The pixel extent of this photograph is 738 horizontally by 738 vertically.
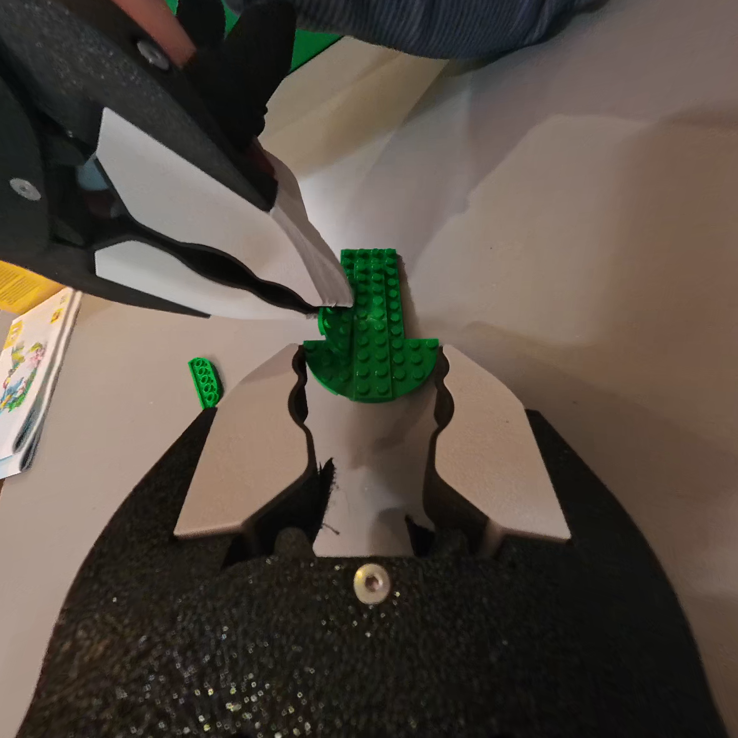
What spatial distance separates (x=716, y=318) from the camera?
0.111m

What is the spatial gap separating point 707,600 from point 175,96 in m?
0.193

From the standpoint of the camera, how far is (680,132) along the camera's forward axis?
0.453ft

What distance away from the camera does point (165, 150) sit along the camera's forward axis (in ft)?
0.258

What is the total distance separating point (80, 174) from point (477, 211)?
0.168 m

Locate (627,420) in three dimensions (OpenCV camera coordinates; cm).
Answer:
(9.3, 1.8, 11.2)

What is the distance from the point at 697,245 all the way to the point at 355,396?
147 millimetres

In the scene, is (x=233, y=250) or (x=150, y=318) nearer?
(x=233, y=250)

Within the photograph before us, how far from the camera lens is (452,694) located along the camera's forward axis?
39 millimetres

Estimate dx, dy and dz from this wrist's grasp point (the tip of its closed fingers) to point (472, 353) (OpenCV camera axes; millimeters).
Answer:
(48, 2, 0)

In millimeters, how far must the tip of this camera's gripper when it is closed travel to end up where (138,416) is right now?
196

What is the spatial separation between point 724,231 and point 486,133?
0.129 m

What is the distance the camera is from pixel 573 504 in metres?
0.065

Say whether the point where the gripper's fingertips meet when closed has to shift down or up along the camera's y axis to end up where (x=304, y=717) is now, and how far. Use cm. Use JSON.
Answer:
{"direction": "down", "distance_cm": 5.2}

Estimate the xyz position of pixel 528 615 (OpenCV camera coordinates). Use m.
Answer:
(0.024, 0.037, 0.046)

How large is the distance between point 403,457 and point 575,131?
0.188 meters

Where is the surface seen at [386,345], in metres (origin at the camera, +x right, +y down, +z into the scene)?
(0.008, -0.011, 0.142)

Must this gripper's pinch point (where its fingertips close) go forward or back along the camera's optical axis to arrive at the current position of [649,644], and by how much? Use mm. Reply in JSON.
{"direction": "back", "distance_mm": 97}

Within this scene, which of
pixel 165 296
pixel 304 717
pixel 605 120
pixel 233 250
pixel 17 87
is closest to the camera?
pixel 304 717

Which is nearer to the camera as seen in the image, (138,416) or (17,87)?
(17,87)

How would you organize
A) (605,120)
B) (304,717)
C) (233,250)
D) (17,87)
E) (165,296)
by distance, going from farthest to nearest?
(605,120), (165,296), (233,250), (17,87), (304,717)

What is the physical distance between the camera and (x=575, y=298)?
0.435 feet

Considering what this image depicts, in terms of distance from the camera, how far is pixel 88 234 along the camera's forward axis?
0.336 ft

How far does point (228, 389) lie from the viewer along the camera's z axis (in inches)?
7.91

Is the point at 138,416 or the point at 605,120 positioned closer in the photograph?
the point at 605,120

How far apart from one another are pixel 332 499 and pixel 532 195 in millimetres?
182

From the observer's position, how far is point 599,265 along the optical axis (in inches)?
5.26
